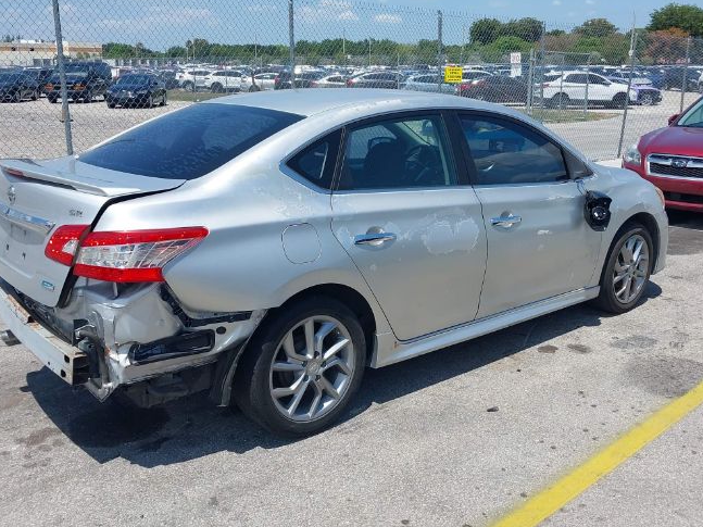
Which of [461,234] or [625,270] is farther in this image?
[625,270]

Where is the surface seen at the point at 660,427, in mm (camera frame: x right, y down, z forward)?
(1645, 874, 3990)

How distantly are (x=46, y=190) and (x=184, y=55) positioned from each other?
19.6 ft

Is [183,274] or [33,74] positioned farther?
[33,74]

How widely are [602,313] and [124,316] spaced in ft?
12.9

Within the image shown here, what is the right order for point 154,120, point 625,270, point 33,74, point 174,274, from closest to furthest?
point 174,274
point 154,120
point 625,270
point 33,74

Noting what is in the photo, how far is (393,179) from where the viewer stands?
407 cm

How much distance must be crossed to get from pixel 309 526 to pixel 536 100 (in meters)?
16.1

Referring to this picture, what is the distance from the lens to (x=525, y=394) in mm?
4370

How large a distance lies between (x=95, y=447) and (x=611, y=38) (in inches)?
1004

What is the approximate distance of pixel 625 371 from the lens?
4.74 meters

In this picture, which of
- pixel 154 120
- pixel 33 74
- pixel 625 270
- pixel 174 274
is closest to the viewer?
pixel 174 274

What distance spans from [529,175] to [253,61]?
585cm

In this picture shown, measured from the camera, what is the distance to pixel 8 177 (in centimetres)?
387

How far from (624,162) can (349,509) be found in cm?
748

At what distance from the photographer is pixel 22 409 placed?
4.11 meters

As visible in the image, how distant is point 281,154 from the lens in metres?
3.66

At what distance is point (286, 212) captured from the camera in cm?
352

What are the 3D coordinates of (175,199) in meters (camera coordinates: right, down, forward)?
(-0.78, -0.28, 3.28)

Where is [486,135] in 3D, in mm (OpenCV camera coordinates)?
(837, -797, 4600)

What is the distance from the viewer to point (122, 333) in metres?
3.15

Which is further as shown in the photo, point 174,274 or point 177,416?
point 177,416

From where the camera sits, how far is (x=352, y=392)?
3980 millimetres
